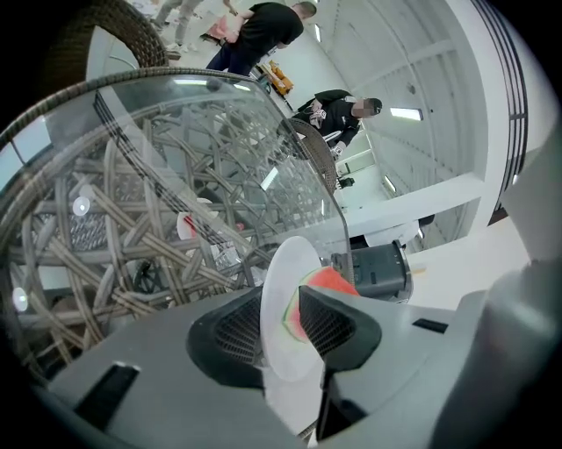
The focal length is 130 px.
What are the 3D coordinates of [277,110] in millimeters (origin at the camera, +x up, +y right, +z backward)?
(304, -12, -291)

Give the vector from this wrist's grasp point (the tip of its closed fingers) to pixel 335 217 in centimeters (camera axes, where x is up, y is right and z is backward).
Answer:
(7.2, 17.8, -33.1)

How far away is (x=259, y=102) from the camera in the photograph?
8.97 inches

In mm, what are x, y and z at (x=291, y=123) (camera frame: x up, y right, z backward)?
(566, 50, -642)

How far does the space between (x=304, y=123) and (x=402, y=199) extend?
1351 mm

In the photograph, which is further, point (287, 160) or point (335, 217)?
point (335, 217)

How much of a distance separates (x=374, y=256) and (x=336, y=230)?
3.424 ft

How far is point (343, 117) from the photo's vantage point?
1139 mm

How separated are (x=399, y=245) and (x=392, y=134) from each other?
4.02 meters

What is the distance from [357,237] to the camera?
1616 millimetres

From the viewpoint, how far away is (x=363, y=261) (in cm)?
114.5

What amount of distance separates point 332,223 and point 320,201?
0.09 metres

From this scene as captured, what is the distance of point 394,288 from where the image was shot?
0.86 meters

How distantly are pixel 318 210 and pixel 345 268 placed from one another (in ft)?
0.72

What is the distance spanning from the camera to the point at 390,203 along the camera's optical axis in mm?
1248

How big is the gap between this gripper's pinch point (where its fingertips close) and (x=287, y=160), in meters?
0.23

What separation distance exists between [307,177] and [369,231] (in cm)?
143.9

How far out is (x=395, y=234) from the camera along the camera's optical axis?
124.9 cm

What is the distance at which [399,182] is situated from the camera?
12.039ft

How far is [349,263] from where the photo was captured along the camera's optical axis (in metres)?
0.44

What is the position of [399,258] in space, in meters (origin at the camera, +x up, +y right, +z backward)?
(-0.316, 1.047, -0.939)
